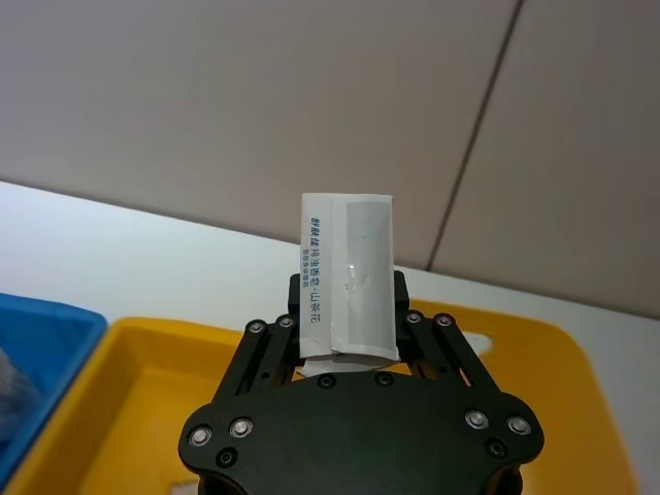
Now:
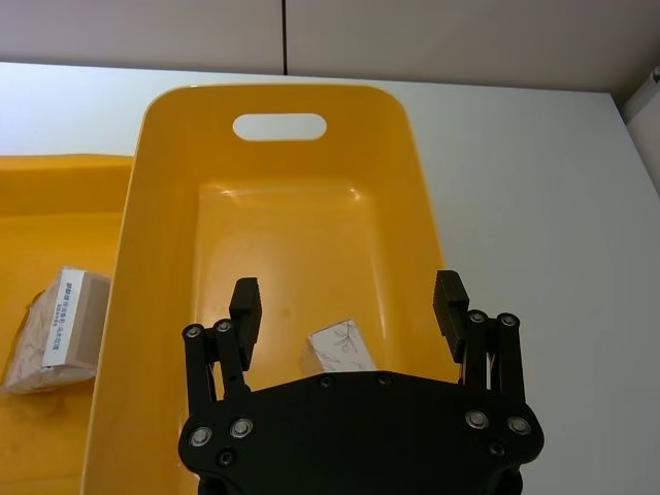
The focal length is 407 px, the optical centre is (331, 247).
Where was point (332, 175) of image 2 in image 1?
hidden
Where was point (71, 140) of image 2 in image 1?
[226, 300]
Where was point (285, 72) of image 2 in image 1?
[428, 267]
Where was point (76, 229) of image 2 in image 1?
hidden
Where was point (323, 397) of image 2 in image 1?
on the gripper
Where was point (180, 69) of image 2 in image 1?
hidden
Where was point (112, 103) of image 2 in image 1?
[266, 270]
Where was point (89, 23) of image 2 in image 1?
[266, 202]
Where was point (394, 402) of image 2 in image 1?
on the gripper
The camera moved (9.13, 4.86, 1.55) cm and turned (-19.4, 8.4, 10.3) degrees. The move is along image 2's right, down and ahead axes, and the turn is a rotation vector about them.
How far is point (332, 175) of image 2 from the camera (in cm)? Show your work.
In image 1: hidden, so can't triangulate
Depth by eye ≈ 40.9 cm
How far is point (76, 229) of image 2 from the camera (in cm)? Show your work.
In image 1: hidden, so can't triangulate
Depth by eye ≈ 37.3 cm
